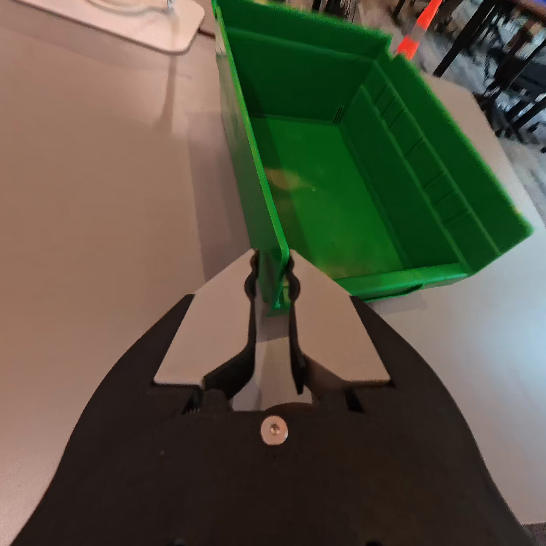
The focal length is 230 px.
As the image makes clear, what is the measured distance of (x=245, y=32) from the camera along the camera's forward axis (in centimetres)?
23.5

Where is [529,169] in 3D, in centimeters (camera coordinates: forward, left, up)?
(224.1, -250.6, 100.9)

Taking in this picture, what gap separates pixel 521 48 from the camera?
1861mm

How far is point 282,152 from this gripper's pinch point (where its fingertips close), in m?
0.20

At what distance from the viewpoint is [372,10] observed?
9.810 ft

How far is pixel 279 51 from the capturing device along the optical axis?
0.26 metres

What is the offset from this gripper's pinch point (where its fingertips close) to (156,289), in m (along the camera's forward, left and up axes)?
(0.037, 0.096, -0.028)

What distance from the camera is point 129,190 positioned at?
8.68 inches

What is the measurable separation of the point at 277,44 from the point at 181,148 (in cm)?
15.3

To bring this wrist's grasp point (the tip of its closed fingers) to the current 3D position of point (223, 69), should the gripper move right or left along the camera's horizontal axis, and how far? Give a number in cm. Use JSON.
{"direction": "left", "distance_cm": 4.3}

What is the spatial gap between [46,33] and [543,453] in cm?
70.4

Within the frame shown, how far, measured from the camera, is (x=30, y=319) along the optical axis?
16.1 centimetres

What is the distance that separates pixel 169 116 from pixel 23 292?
23.4cm

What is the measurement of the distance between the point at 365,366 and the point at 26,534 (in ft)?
0.25

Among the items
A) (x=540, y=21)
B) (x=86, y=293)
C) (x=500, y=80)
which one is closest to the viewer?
(x=86, y=293)

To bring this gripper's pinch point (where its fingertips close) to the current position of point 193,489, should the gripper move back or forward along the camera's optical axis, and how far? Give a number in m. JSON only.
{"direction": "back", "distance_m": 0.111}

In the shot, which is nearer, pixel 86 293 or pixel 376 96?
pixel 86 293

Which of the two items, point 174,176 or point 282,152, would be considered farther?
point 282,152

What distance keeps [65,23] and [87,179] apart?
0.854ft

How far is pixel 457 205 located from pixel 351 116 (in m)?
0.20

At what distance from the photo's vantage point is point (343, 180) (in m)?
0.30

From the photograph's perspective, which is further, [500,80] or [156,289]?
[500,80]

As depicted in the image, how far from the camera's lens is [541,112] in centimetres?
273.2

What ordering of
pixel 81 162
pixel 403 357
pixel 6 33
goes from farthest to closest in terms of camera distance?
pixel 6 33 → pixel 81 162 → pixel 403 357

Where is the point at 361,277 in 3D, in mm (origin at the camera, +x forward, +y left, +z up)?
(176, -68, -3)

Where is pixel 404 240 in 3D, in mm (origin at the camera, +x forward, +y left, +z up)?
(270, -155, 39)

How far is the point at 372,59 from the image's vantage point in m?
0.28
